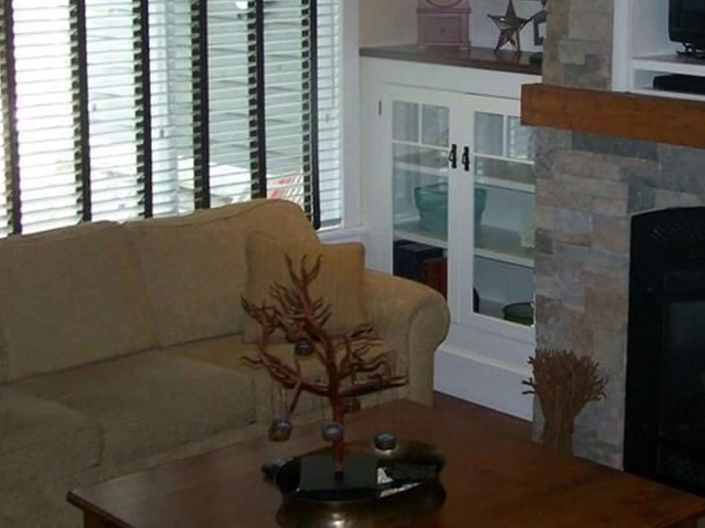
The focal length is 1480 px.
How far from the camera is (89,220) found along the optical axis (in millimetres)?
5414

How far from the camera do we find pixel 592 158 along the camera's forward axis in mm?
4955

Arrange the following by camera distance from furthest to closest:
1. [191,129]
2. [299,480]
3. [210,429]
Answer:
1. [191,129]
2. [210,429]
3. [299,480]

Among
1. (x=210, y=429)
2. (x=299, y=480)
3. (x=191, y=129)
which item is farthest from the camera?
(x=191, y=129)

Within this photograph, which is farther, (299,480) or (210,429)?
(210,429)

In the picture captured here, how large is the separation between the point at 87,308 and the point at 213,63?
49.4 inches

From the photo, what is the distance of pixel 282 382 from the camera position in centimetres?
342

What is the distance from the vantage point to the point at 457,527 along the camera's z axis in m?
3.36

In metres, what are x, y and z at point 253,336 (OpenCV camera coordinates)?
(-0.34, 0.25, 5.12)

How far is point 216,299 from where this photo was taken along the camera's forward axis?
5240mm

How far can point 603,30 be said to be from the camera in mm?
4814

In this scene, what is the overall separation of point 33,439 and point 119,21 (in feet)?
5.85

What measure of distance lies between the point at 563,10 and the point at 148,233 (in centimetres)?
163

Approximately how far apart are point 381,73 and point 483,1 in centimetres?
51

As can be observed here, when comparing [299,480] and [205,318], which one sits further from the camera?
[205,318]

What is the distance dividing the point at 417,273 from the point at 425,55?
915mm

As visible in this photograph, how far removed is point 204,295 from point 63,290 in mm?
535

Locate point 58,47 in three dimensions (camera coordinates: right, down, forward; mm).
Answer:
(-1022, -757, 5216)

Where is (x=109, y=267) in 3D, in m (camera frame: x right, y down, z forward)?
(-0.81, 0.01, 5.03)

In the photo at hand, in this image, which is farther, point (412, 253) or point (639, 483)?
point (412, 253)

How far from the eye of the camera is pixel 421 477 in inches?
138

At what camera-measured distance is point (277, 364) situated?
11.2 feet

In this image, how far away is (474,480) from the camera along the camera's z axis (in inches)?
144
